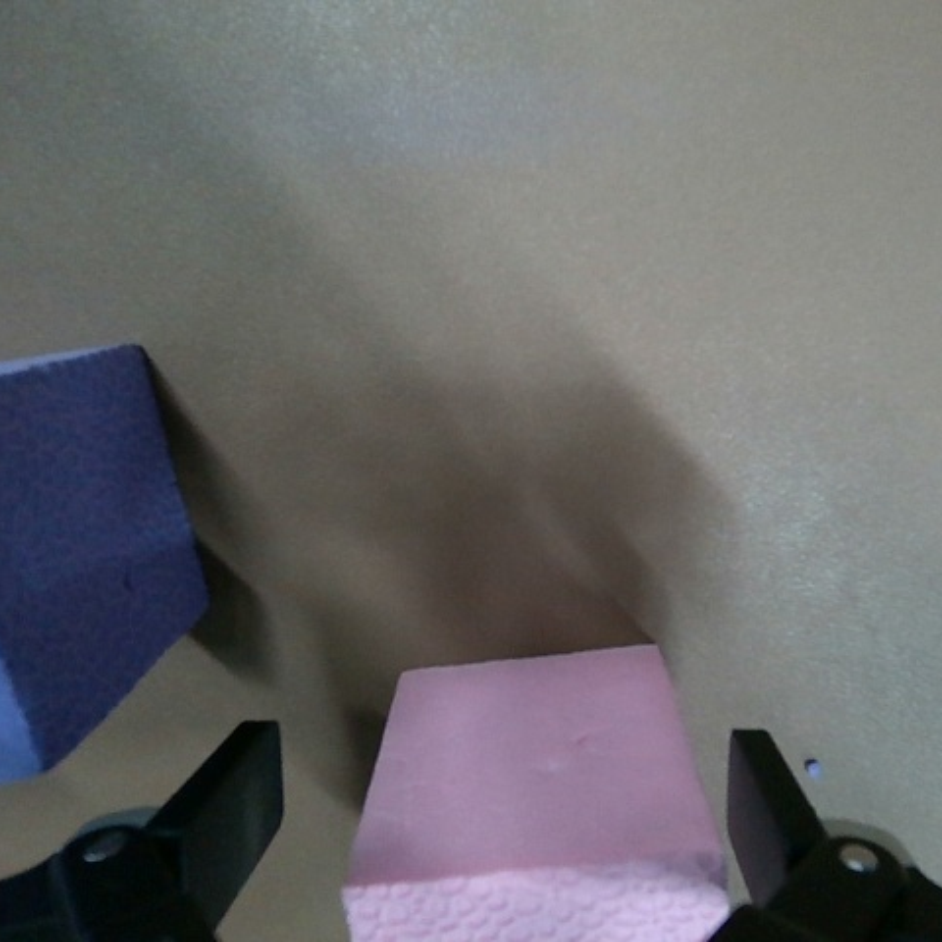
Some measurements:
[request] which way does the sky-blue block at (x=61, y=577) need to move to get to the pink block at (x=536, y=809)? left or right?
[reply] right
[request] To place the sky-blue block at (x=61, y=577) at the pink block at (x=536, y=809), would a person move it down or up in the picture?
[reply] down
